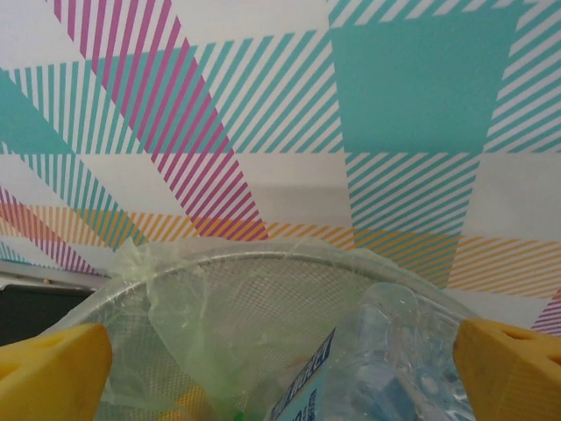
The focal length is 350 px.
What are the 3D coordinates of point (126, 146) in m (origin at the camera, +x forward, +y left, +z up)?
(0.305, 0.133, 0.058)

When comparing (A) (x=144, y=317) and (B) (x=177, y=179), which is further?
(B) (x=177, y=179)

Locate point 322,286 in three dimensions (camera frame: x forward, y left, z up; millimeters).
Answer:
(169, -22, -37)

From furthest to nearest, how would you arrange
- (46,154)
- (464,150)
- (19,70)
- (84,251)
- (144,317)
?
(84,251)
(46,154)
(19,70)
(464,150)
(144,317)

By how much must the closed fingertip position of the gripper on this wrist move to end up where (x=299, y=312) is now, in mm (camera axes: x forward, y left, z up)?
(94, -11, -20)

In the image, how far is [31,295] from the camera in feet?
1.581

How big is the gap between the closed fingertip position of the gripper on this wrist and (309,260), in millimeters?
71

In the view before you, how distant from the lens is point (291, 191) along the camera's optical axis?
29.4 centimetres

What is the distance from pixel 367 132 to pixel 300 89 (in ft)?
0.172

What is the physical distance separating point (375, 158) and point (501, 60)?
9.1 centimetres

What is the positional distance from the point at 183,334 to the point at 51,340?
0.123 metres

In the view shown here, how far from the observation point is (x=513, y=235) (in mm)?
265

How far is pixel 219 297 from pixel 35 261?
24.05 inches

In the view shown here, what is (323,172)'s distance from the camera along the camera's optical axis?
0.266 meters

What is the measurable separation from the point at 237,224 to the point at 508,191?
0.770 feet

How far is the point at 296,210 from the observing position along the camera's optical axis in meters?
0.313

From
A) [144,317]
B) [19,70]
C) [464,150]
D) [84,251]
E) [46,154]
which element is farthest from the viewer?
[84,251]

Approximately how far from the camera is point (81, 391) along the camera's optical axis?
0.267 feet

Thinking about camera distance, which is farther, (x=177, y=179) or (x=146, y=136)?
(x=177, y=179)

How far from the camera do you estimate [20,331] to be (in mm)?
447

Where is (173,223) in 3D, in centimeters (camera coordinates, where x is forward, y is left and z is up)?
(38.9, 11.7, -1.3)

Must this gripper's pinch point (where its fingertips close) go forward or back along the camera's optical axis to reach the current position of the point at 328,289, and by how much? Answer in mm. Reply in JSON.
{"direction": "forward", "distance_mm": 76}

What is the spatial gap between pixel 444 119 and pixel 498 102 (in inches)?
1.10

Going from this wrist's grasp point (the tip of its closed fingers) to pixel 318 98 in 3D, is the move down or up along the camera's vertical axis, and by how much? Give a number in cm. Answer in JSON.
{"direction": "up", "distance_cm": 10.6}

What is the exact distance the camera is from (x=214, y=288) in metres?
0.181

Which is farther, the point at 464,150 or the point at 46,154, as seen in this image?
the point at 46,154

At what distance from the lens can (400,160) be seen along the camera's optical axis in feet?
0.783
